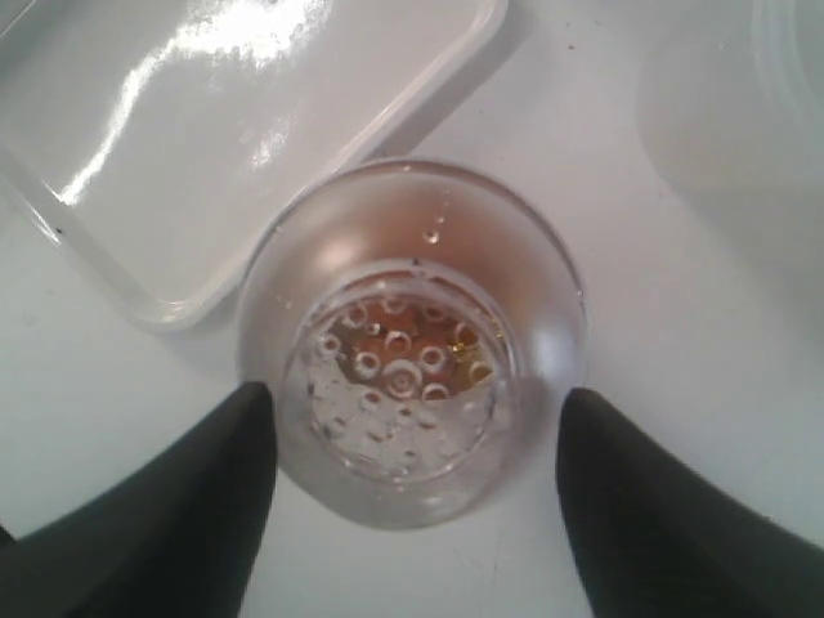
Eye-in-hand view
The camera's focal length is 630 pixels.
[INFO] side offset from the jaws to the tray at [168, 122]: left: 11 cm
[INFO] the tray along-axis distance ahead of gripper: 21 cm
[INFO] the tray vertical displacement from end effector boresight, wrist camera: up: 4 cm
